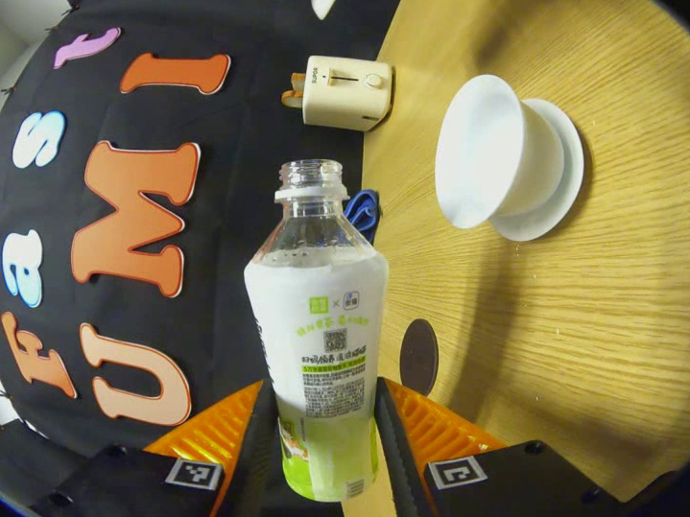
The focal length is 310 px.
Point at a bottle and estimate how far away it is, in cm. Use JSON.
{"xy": [318, 270], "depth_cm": 9.3}
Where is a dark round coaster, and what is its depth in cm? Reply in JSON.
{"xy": [420, 352], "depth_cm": 25.3}
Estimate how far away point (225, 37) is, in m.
0.566
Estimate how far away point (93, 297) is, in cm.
56.5
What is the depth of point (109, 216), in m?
0.550
